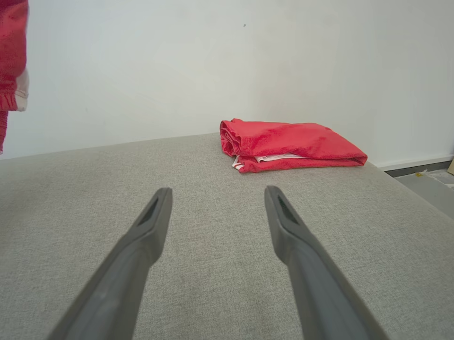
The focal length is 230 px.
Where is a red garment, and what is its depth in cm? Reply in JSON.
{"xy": [252, 138], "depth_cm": 33.1}
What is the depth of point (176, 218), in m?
0.256
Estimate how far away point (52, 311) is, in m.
0.178
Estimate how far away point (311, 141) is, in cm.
35.5
